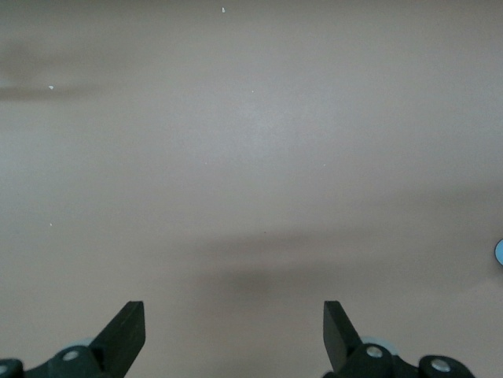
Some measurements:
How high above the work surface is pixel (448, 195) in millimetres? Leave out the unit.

0

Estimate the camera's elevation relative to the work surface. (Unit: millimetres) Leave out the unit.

530

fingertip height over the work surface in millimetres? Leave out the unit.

373

